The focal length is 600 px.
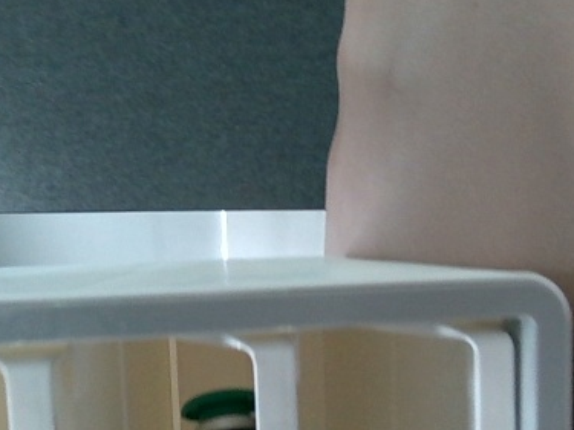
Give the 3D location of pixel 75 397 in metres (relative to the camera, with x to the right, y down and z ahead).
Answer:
(-0.062, 0.054, 0.172)

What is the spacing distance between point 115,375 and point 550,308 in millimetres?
154

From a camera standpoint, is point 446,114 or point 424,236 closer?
point 446,114

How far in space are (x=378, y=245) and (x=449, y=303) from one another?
9.53 inches

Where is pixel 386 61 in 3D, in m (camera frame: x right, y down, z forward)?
(0.065, -0.099, 0.393)

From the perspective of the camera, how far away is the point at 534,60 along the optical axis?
0.676 feet

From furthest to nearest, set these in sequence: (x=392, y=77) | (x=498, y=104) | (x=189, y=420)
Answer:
(x=392, y=77)
(x=189, y=420)
(x=498, y=104)

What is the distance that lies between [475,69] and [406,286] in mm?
131

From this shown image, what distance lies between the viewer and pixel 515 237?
0.711 feet

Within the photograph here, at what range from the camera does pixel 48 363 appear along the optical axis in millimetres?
157

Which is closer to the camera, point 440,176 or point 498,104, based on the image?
point 498,104

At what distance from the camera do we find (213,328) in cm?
15.6

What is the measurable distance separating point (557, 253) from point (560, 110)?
0.149 ft

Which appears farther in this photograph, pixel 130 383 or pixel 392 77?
pixel 392 77

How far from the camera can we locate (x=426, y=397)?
0.228m

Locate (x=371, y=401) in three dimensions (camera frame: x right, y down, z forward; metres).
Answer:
(0.043, 0.095, 0.293)

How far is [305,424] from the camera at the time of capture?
0.568ft

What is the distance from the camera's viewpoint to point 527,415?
17.1cm

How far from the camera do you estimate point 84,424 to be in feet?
0.590

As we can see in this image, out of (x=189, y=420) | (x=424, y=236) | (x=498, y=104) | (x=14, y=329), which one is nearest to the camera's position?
(x=14, y=329)

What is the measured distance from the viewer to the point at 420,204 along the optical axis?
32.3 cm

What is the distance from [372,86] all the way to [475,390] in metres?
0.286

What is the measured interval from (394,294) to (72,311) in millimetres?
86
